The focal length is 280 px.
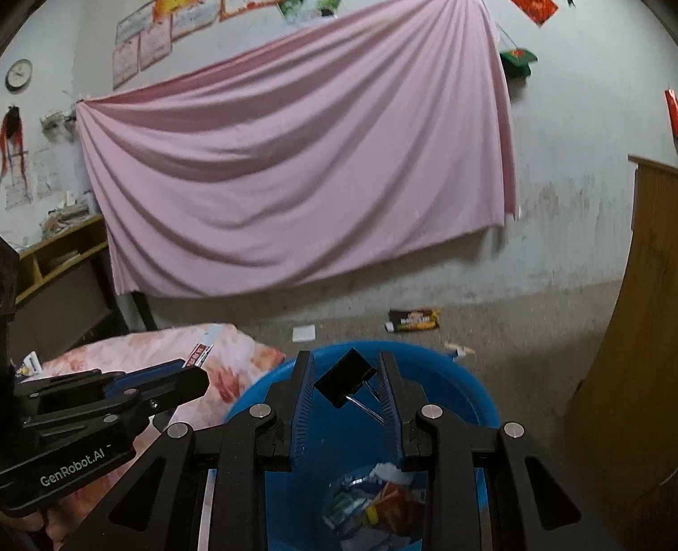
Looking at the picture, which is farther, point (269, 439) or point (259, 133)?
point (259, 133)

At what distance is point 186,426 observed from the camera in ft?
0.22

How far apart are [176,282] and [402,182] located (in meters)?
0.99

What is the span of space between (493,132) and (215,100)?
103.3cm

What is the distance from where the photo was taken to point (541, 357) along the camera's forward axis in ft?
2.56

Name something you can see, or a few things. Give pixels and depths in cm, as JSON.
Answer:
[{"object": "white paper scrap", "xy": [304, 332], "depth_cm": 115.9}, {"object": "black binder clip", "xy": [344, 378], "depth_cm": 12.8}]

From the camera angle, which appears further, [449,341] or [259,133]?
[449,341]

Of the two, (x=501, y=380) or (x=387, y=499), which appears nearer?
(x=387, y=499)

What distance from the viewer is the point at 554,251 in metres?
1.04

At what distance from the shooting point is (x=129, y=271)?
105.1cm

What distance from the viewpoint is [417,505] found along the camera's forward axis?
295 millimetres

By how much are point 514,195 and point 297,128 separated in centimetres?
83.2

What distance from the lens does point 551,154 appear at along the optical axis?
861 mm

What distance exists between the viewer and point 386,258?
1025 mm

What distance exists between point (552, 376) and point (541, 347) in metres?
0.16

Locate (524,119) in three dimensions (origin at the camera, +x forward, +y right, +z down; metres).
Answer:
(0.820, 0.770, -0.664)

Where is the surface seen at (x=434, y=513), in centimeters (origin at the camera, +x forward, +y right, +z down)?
(4.0, 2.0, 5.1)

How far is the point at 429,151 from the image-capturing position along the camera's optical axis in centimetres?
86.9
